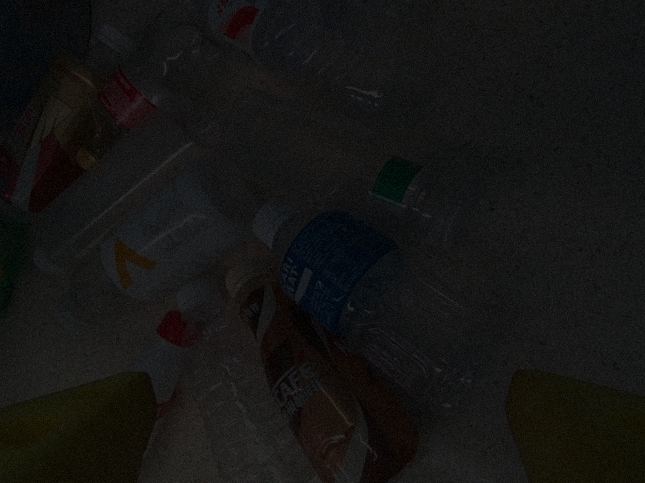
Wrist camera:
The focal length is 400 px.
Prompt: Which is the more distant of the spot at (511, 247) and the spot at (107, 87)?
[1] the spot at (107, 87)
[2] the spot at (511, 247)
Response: 1

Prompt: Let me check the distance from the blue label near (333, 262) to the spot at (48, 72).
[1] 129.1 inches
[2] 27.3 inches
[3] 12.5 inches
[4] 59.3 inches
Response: 3

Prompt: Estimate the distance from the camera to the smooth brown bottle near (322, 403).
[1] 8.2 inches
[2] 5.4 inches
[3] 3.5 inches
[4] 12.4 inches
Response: 1

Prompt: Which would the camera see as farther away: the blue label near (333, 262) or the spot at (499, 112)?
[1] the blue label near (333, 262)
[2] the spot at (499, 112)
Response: 2

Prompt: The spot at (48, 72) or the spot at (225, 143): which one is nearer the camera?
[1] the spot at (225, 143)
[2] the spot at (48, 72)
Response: 1

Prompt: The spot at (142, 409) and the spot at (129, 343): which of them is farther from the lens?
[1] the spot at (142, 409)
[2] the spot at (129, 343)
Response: 2

